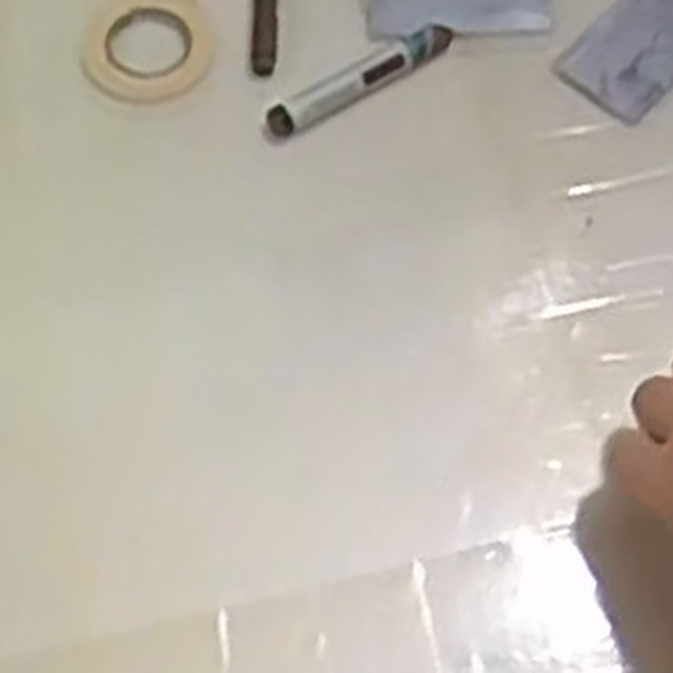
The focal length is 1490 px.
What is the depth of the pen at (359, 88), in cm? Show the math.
Edges: (266, 130), (450, 30)
Real size parallel to the image plane ≈ 8.3 cm
Size in the image = sqrt((450 - 266)^2 + (130 - 30)^2) = 209 px
Depth = focal length * real size / size in the image = 1490 * 8.3 / 209 = 59.2 cm
